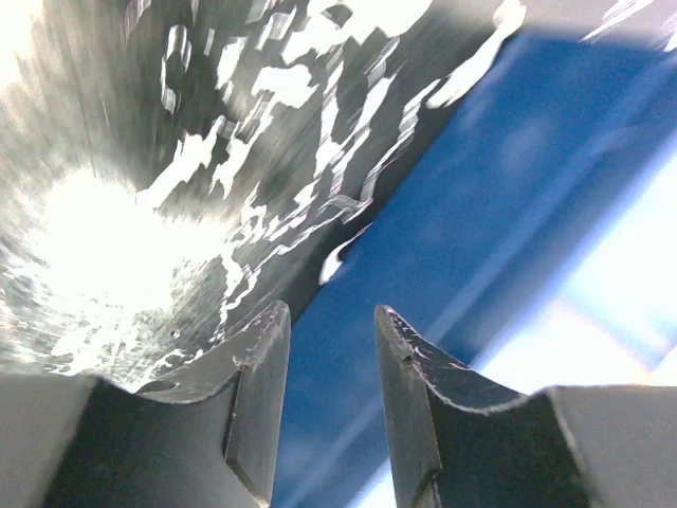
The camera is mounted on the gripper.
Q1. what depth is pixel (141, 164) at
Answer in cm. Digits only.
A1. 15.6

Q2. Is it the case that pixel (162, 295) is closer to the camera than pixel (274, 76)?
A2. nope

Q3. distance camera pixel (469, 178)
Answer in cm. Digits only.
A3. 18.3

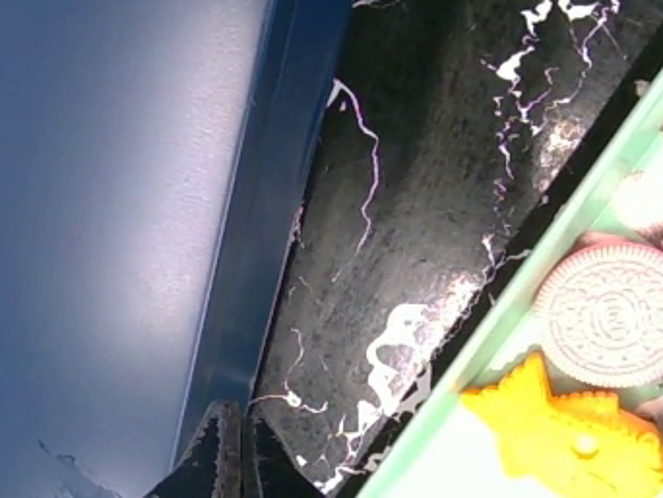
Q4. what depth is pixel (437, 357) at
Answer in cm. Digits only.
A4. 26.0

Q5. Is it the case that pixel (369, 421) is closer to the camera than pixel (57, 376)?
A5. nope

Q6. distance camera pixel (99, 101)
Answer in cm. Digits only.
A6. 17.1

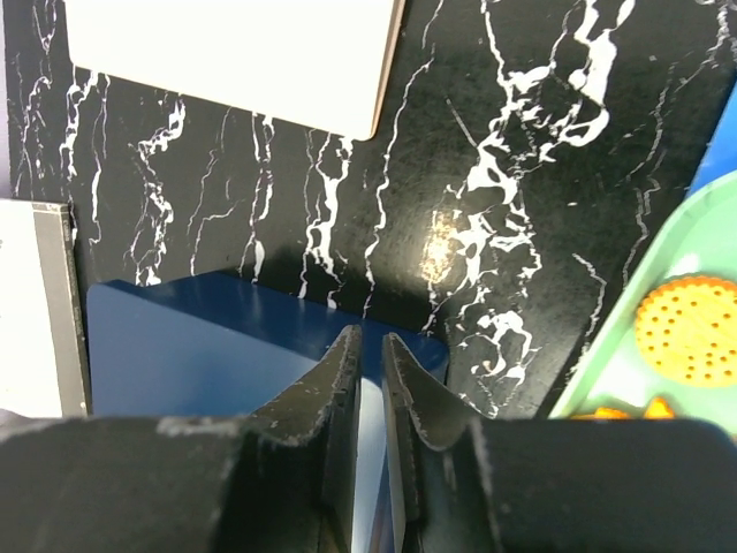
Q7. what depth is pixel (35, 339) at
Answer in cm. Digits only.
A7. 48.9

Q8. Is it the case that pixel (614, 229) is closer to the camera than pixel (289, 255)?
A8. yep

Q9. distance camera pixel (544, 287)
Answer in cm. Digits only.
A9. 24.0

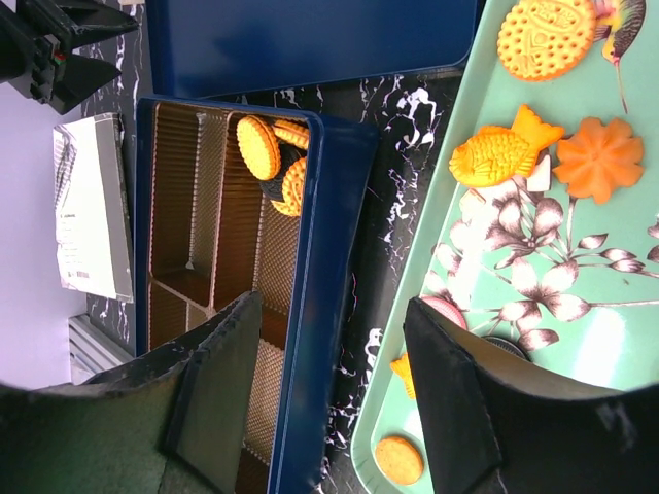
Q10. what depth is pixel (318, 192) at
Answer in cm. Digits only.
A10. 26.3

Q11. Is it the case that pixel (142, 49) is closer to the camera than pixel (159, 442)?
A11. nope

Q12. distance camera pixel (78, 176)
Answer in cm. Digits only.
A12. 58.3

